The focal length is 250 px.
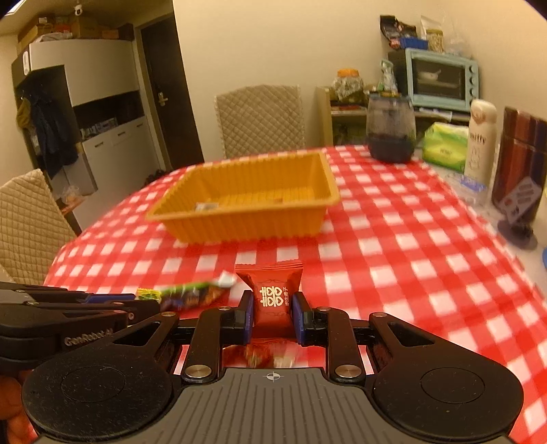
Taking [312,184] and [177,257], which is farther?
[312,184]

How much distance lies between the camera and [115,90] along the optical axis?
6.947 feet

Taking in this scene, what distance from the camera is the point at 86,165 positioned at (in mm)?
1852

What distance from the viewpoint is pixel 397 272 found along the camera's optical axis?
11.08 inches

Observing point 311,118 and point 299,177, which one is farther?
point 311,118

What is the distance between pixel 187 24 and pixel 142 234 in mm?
1450

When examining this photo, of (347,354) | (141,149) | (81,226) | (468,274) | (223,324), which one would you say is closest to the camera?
(347,354)

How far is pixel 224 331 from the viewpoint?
0.090 meters

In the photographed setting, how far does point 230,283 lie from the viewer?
0.277 metres

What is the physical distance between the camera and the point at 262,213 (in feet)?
1.097

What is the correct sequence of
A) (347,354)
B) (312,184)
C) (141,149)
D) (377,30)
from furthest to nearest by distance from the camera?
1. (141,149)
2. (377,30)
3. (312,184)
4. (347,354)

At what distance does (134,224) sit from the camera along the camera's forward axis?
0.481 m

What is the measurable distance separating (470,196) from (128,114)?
337.9 centimetres

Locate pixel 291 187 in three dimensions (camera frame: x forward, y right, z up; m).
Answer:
(0.499, 0.036, 0.096)

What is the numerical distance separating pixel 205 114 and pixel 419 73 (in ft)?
4.085

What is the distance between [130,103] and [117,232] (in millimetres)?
3013

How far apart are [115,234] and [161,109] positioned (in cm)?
316.4

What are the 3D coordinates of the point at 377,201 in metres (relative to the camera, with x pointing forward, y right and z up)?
(0.419, 0.182, 0.061)

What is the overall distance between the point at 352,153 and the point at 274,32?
106.7cm

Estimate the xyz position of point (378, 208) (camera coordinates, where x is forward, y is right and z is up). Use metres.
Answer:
(0.400, 0.175, 0.046)

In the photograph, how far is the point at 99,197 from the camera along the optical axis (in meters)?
2.058

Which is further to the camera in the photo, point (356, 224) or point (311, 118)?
point (311, 118)

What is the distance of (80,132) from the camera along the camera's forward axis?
185.2cm
